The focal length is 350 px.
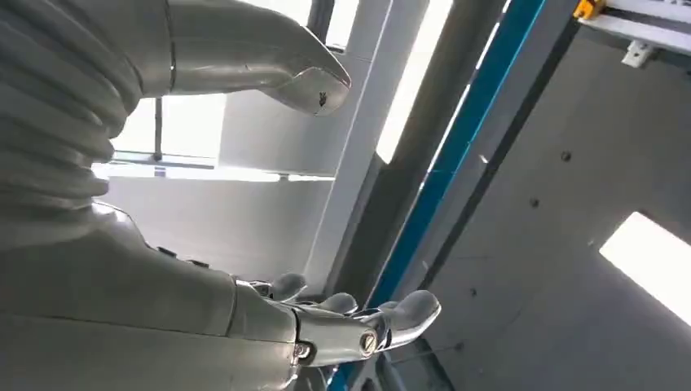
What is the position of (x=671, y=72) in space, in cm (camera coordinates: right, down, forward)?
(152.4, -58.8, 164.0)

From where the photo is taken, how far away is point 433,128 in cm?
302.4

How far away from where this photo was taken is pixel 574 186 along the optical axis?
2043mm

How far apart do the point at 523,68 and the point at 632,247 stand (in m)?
0.979

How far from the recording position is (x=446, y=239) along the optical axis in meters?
2.175

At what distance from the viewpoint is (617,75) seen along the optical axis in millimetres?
1840

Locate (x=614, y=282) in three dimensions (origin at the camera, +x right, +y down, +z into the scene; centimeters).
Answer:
(141.9, 44.6, 184.3)

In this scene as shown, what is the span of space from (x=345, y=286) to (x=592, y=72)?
2.887 meters

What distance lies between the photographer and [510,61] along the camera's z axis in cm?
163.2

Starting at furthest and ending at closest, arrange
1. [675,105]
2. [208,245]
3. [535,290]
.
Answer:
[208,245] → [535,290] → [675,105]

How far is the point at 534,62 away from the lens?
1.666 metres

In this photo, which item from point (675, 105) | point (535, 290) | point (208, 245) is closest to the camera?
point (675, 105)

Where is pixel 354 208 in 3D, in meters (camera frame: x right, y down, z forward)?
(0.078, 0.108, 3.490)

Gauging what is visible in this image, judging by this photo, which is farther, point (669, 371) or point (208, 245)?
point (208, 245)

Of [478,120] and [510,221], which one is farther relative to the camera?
[510,221]

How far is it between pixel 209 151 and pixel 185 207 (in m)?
0.538

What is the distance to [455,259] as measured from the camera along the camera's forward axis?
9.484ft

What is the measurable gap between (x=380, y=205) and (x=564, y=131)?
5.495ft

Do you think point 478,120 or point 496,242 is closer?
point 478,120

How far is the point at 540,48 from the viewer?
1636 mm

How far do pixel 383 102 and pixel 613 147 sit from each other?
1689mm

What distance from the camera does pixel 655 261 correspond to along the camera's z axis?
1014 millimetres

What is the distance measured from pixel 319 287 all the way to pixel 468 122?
2728mm
